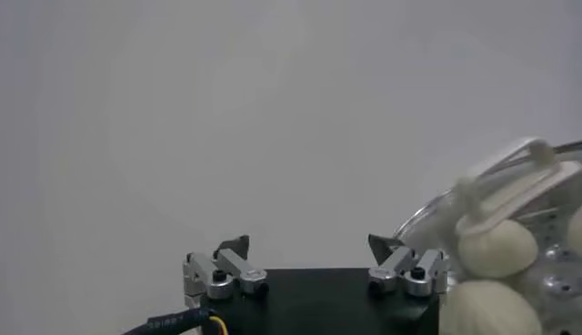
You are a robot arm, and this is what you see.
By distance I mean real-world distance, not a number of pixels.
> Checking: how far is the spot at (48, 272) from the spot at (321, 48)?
~67.8 cm
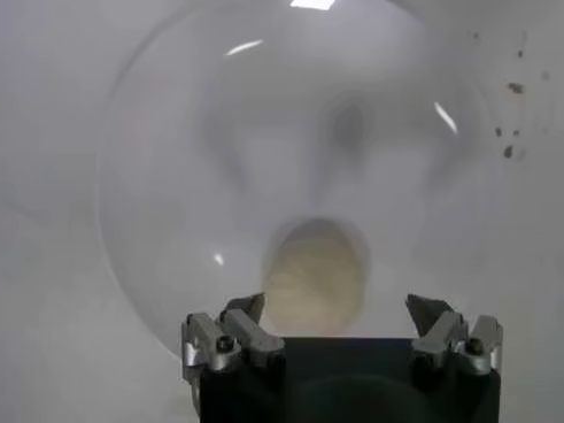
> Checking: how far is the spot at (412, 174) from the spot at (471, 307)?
~13.0 cm
